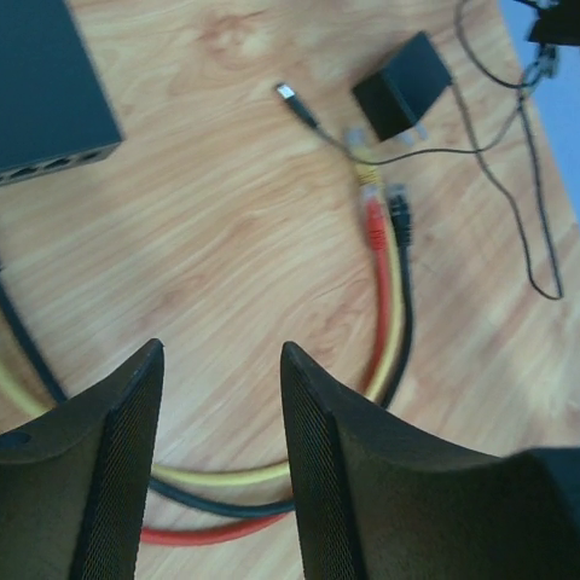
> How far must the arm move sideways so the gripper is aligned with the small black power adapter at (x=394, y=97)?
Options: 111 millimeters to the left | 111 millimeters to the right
111 millimeters to the right
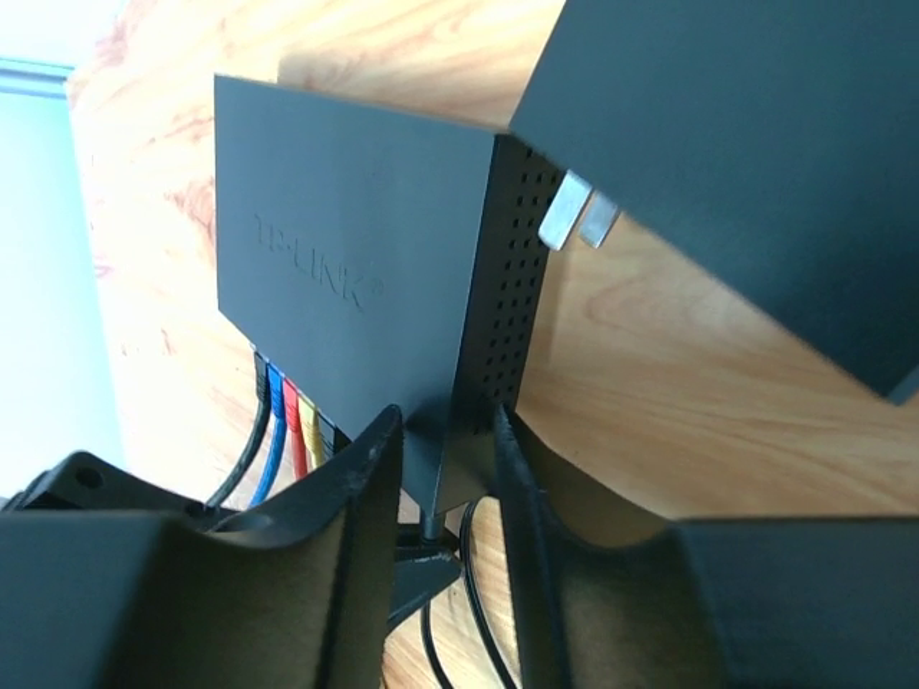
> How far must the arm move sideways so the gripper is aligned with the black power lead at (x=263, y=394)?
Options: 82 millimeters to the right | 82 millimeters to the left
82 millimeters to the left
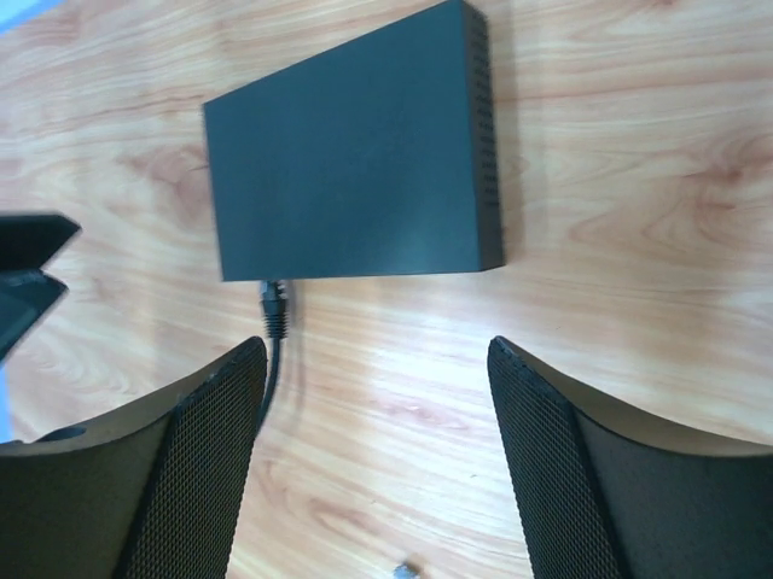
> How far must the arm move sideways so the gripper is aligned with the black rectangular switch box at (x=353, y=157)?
11 millimeters to the left
